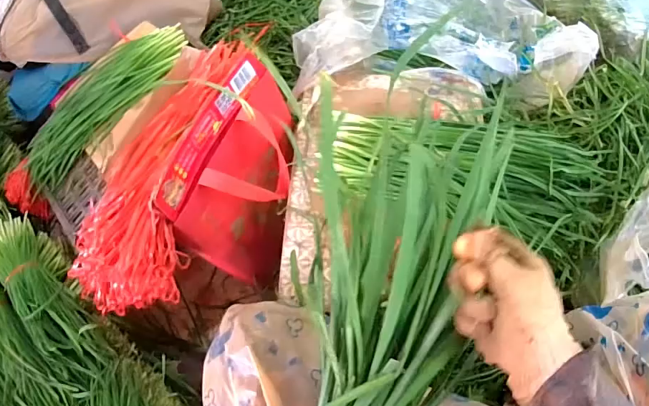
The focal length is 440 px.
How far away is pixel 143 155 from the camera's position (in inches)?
23.98

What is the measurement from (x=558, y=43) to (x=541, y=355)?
63.8cm

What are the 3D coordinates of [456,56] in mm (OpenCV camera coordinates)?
(239, -279, 763)

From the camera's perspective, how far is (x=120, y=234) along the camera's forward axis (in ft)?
1.805

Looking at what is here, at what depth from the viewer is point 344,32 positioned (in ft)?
2.577

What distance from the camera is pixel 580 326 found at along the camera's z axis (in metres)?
0.477

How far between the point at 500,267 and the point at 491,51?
63.0 cm

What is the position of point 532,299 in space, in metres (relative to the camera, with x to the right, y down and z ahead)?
(0.150, 0.068, 0.286)

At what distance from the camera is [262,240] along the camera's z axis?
858 mm

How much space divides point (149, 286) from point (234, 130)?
26.3cm

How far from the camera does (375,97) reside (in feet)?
2.498

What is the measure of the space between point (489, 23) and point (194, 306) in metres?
0.939

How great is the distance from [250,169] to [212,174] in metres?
0.113

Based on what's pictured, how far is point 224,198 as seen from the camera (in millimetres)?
671

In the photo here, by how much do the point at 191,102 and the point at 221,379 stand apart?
40.1cm

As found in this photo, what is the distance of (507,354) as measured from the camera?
0.975 ft

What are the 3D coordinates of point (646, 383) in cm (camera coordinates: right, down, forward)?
(34.8, 18.7, 35.2)

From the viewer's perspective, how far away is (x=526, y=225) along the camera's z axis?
0.580m
